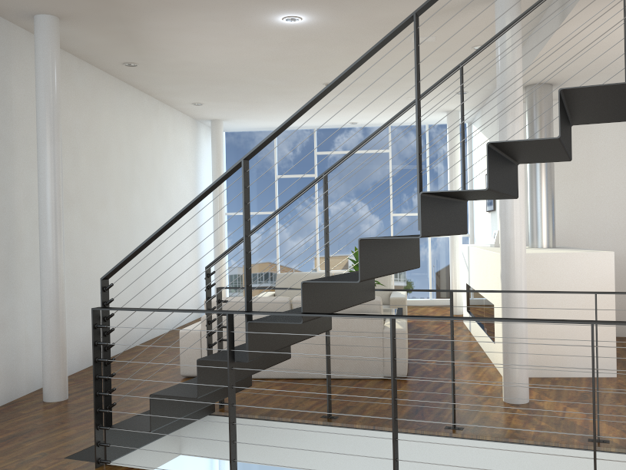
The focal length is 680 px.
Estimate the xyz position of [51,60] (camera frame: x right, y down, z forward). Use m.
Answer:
(-1.62, -1.08, 4.27)

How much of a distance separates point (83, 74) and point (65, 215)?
116cm

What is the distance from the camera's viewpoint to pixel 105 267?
5.72 meters

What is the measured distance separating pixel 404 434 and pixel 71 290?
2.87 m

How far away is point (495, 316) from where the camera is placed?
16.2 ft

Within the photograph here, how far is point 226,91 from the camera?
6642 mm

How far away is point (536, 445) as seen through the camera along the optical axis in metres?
3.24

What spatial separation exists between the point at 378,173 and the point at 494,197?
241 inches

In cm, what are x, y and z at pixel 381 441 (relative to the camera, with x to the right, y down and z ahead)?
(36, 107, 353)

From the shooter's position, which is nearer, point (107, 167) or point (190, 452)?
point (190, 452)

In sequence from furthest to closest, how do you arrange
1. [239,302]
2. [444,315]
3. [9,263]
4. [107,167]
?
[444,315], [107,167], [239,302], [9,263]

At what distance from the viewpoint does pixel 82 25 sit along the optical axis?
4.50 metres

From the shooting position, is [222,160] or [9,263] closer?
[9,263]

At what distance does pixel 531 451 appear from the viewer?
324 cm

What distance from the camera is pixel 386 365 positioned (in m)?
4.65

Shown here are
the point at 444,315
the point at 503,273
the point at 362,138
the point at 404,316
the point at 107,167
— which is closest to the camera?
the point at 404,316

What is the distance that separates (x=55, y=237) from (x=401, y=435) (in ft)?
7.94

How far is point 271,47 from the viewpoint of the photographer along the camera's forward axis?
5087 millimetres

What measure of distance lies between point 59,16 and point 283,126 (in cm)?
235

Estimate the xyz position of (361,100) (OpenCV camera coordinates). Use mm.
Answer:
(516, -1434, 7228)

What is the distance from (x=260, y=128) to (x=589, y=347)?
18.6ft

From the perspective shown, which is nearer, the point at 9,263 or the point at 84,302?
the point at 9,263

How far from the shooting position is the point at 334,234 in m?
9.21
